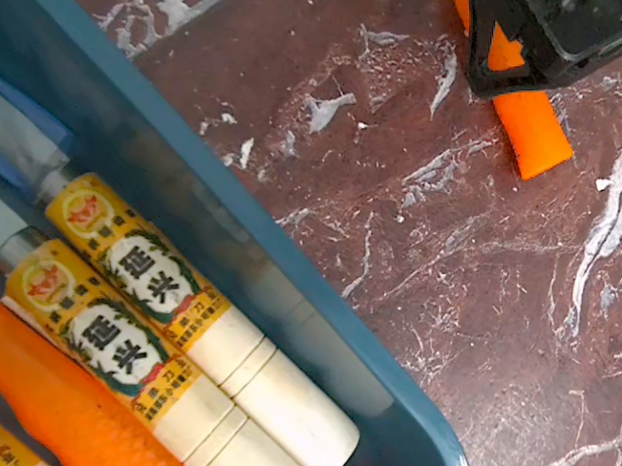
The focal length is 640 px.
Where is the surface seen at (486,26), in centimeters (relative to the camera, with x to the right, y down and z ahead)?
(7.8, -8.5, 26.9)

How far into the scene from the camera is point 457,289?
28.4 centimetres

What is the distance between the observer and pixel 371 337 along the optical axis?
0.197 metres

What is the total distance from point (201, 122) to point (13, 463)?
0.127 m

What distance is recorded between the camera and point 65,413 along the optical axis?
22.8 centimetres

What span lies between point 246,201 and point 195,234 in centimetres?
4.5

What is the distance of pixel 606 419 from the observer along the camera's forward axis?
0.951 ft

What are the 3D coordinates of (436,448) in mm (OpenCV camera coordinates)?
(40, 63, 196)

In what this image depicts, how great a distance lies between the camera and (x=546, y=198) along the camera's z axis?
0.302 metres

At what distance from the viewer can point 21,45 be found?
0.753 feet

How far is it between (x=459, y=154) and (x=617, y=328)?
0.385 feet

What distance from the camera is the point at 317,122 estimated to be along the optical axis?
0.927ft

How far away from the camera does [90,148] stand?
0.244 metres

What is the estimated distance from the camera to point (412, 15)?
0.988 ft

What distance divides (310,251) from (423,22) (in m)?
0.118

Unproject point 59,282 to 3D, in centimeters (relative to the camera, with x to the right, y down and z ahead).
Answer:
(-7.5, 1.5, 22.7)

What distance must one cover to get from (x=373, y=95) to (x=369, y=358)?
13.4 cm
